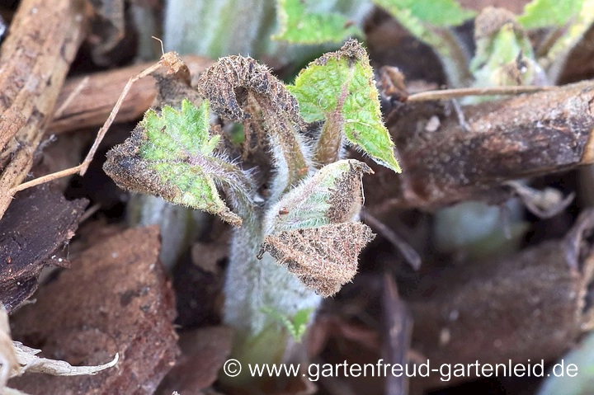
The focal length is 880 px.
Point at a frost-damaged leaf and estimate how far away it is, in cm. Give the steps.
Location: (179, 162)
Edges: (129, 138), (250, 197)
Size in pixels = √((250 − 129)² + (197 − 138)²) = 135 px
Actual size ≈ 1.8 cm
Depth = focal length × actual size / size in pixels = 880 × 1.8 / 135 = 11.7 cm
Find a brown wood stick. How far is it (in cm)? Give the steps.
Location: (108, 94)
Edges: (47, 130), (212, 61)
Size in pixels = √((212 − 47)² + (130 − 61)²) = 179 px
Actual size ≈ 3.0 cm
Depth = focal length × actual size / size in pixels = 880 × 3.0 / 179 = 14.7 cm
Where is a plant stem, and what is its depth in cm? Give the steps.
Location: (258, 297)
Edges: (253, 213), (253, 378)
Size in pixels = 378 − 213 = 165 px
Actual size ≈ 2.6 cm
Depth = focal length × actual size / size in pixels = 880 × 2.6 / 165 = 13.9 cm
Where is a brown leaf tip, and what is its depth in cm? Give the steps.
Location: (321, 254)
Edges: (261, 253), (373, 238)
Size in pixels = √((373 − 261)² + (253 − 238)²) = 113 px
Actual size ≈ 1.4 cm
Depth = focal length × actual size / size in pixels = 880 × 1.4 / 113 = 10.9 cm
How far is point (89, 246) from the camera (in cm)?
14.2
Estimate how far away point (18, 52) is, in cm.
13.9
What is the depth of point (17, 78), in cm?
13.5
